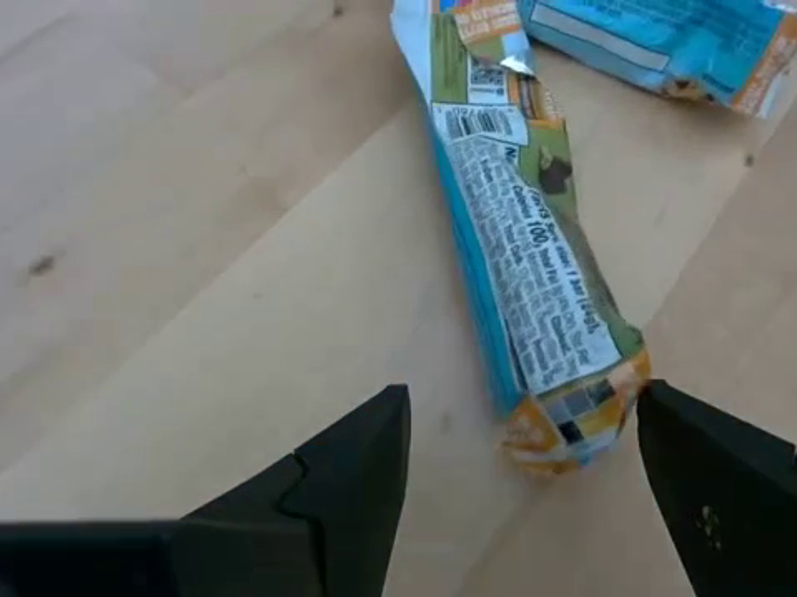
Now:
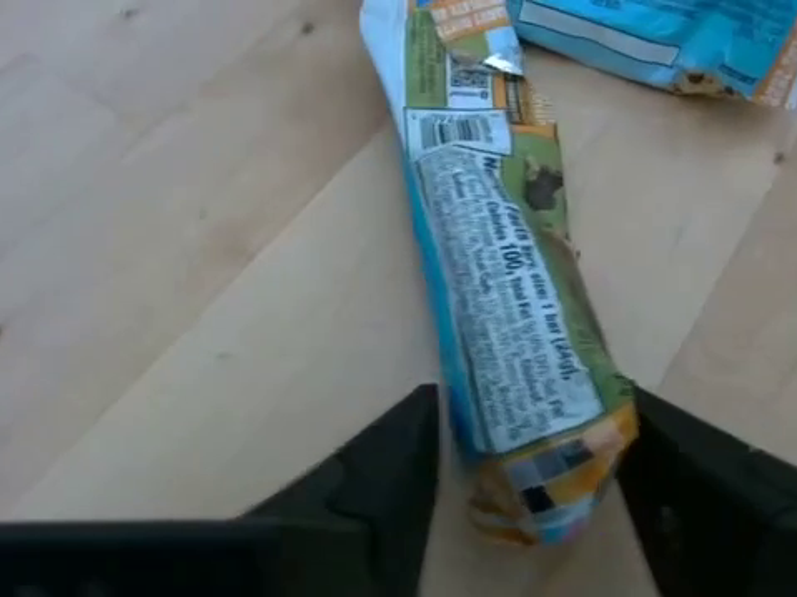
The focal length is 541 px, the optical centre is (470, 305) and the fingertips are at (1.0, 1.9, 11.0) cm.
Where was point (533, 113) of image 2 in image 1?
[544, 109]
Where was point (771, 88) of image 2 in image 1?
[745, 99]
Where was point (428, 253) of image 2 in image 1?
[462, 228]
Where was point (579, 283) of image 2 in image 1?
[592, 256]
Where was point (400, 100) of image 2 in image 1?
[427, 94]
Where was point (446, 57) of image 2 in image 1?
[467, 57]
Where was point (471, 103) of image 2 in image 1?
[490, 99]
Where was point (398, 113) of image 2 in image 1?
[426, 106]
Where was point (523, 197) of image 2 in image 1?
[539, 182]
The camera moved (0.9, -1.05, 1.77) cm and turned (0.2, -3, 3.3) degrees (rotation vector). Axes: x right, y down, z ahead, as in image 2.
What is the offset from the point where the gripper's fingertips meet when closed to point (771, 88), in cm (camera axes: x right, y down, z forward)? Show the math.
In image 1: (745, 99)
Lens distortion: small, but the point shifts too little to triangulate reliably
Depth by eye: about 14.1 cm
Right of the camera = (x - centre x) * depth / focal length = (771 - 470) * 14.1 / 541 = 7.8 cm
Down from the camera = (y - centre y) * depth / focal length = (88 - 305) * 14.1 / 541 = -5.7 cm
Offset = (right, down, depth) - fingertips = (7.8, -5.7, 14.1) - (1.0, 1.9, 11.0) = (6.8, -7.6, 3.1) cm
If I closed now, would that point be between the fingertips? no
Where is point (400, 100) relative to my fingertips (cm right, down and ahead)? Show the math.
In image 1: (427, 94)
Lens distortion: small
With the camera's turn undone = (427, 94) rotated by (-0.2, 3, -3.3) degrees = (443, 99)
Shift in x = 443 - 400 = 43 px
Pixels from centre = 443 - 470 = -27 px
Depth = (focal length * move right - pixels from centre * move ahead) / shift = (541 * 0.9 - (-27) * 1.77) / 43 = (486.9 - (-47.79)) / 43 = 534.69 / 43 = 12.4 cm
Right of the camera = (x - centre x) * depth / focal length = (400 - 470) * 12.4 / 541 = -1.6 cm
Down from the camera = (y - centre y) * depth / focal length = (100 - 305) * 12.4 / 541 = -4.7 cm
Offset = (right, down, depth) - fingertips = (-1.6, -4.7, 12.4) - (1.0, 1.9, 11.0) = (-2.6, -6.6, 1.4) cm
If I closed now, would that point be between the fingertips? no
